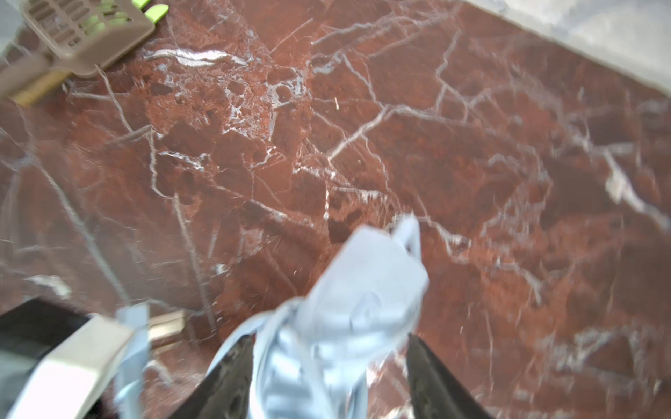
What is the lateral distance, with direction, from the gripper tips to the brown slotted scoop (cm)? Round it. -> left by 25
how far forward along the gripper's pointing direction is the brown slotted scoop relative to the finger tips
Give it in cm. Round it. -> 23
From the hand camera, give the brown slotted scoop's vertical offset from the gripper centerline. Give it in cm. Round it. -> up by 13
